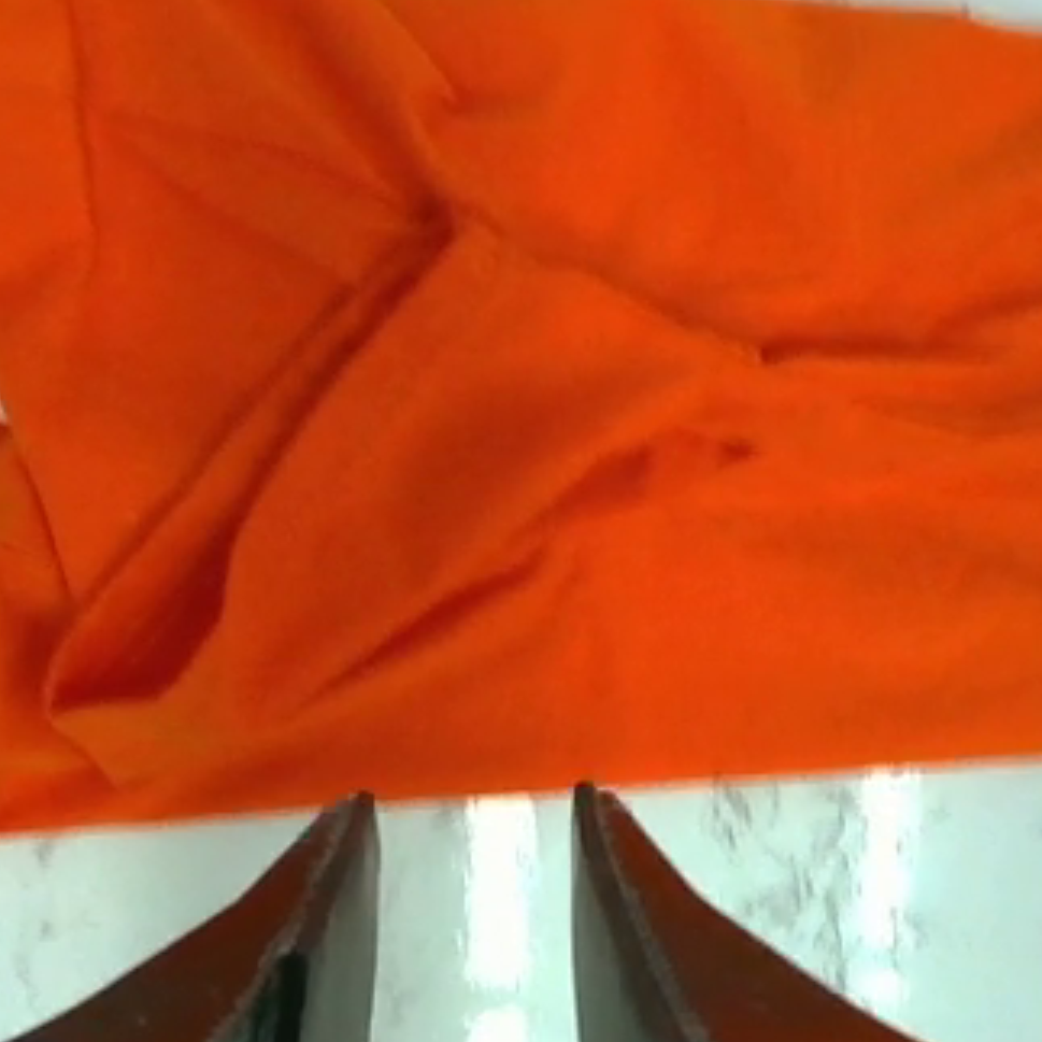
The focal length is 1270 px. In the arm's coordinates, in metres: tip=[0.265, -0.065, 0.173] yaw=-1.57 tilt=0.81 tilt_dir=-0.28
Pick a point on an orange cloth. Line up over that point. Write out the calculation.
Orange cloth: at (540, 382)
Going straight down, the gripper lands at: (290, 675)
Error right in the picture: about 0.062 m
Error up in the picture: about 0.070 m
Picture right, in the arm's axes = (cos(yaw), sin(yaw)) = (cos(-1.57), sin(-1.57)) = (0.001, -1.000)
Picture up, in the arm's axes = (-sin(yaw), cos(yaw)) = (1.000, 0.001)
Move = error right * picture right + error up * picture up = 0.062 * (0.001, -1.000) + 0.070 * (1.000, 0.001) = (0.070, -0.062) m
Goal = tip + move = (0.265, -0.065) + (0.070, -0.062) = (0.335, -0.127) m
Distance to move = sqrt(0.070^2 + (-0.062)^2) = 0.094 m
Lined up before the move (within 0.02 m)? 0.094 >= 0.02, so no
